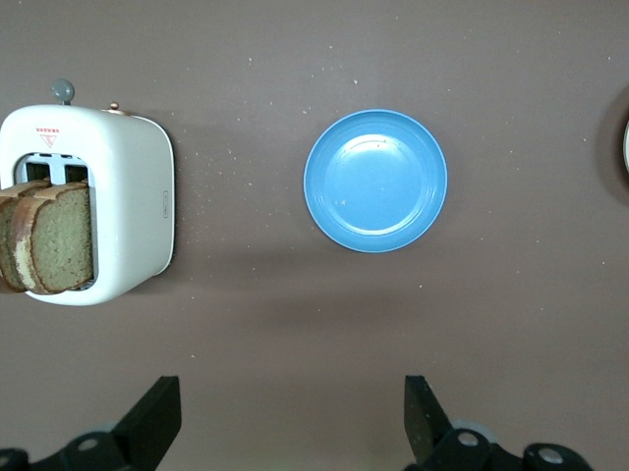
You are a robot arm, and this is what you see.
<question>Starting at the middle of the photo, does the path to the bread at (51, 237) head away from or towards the right border?
Options: towards | away from</question>
<answer>away from</answer>
<question>If you guide a person sharing the camera's view toward the bread at (51, 237) by clock directions, with 12 straight ahead, is it closer to 9 o'clock or 3 o'clock?
Options: 9 o'clock | 3 o'clock</question>
<answer>9 o'clock</answer>
<question>To keep clear of the toaster at (114, 149), which way should the gripper head, left or right, from the camera's view?
Options: right | left</question>
<answer>right</answer>
